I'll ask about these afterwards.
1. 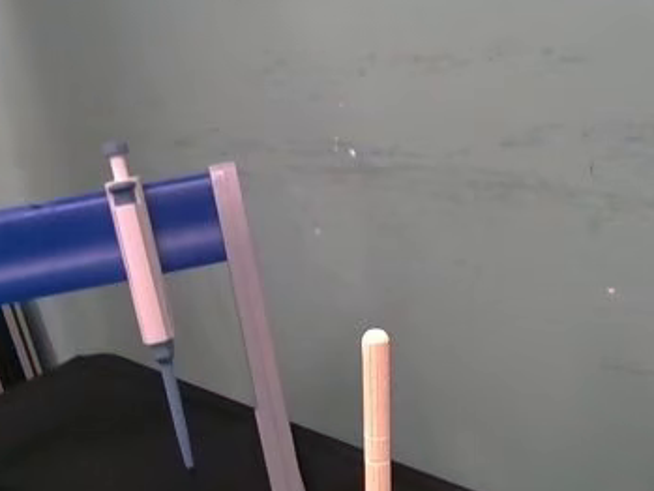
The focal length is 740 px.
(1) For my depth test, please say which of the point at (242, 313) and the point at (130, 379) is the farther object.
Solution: the point at (130, 379)
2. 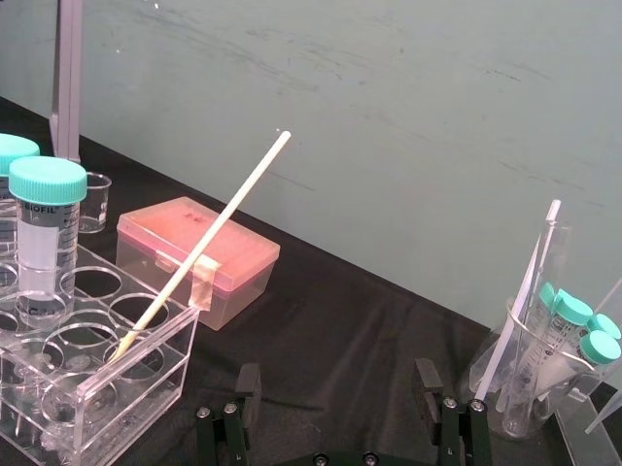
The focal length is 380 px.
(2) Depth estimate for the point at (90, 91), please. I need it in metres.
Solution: 0.873 meters
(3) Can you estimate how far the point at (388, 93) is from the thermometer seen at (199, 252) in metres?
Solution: 0.555 meters
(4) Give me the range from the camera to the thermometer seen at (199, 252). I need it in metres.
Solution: 0.221 meters
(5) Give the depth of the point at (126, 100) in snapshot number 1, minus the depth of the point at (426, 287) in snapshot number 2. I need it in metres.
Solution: 0.441 meters
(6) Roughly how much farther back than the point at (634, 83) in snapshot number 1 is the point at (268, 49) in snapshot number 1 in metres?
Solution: 0.288 meters
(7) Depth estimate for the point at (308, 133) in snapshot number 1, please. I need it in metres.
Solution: 0.952 meters
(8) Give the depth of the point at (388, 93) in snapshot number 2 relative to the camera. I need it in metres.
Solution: 0.669 meters
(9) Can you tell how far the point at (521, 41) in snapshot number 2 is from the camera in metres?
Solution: 0.584 meters
